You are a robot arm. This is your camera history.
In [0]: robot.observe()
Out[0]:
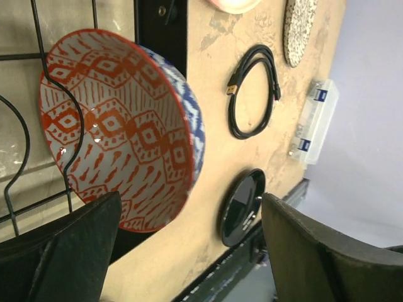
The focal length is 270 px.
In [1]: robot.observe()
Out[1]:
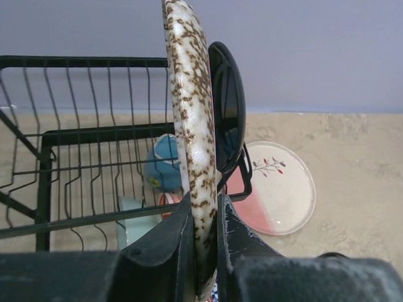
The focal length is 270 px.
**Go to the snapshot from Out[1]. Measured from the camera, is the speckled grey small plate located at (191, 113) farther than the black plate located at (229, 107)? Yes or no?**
No

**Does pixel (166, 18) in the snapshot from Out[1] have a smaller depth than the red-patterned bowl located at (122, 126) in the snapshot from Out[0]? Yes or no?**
Yes

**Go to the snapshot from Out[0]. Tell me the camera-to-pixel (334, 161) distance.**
Approximately 0.843 meters

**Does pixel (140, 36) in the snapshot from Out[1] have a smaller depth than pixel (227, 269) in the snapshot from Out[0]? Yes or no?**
Yes

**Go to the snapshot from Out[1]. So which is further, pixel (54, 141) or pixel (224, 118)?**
Pixel (54, 141)

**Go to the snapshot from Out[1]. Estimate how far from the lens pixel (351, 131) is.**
Approximately 0.698 meters

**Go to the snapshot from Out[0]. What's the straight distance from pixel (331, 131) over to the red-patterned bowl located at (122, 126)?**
Approximately 0.802 meters

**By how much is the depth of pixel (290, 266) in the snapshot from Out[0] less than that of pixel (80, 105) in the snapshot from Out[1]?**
0.493 meters

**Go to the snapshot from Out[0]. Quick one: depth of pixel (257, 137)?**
Approximately 0.482 meters

